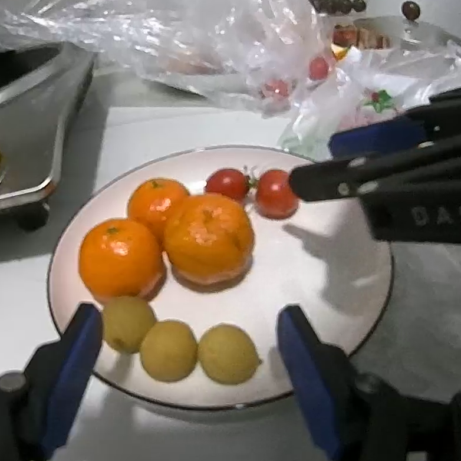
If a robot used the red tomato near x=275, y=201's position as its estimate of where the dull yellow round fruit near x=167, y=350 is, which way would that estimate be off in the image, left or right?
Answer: Right.
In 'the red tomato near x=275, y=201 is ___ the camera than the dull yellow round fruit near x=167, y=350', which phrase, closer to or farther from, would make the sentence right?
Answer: Farther from.
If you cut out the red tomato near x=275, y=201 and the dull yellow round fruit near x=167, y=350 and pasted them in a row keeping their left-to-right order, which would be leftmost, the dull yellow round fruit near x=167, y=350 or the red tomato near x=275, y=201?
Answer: The dull yellow round fruit.
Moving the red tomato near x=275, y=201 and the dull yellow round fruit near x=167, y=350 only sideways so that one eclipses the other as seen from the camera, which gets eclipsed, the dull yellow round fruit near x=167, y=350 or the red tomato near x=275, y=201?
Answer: The red tomato.
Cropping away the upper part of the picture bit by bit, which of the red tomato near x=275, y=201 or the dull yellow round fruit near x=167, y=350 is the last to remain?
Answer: The dull yellow round fruit.
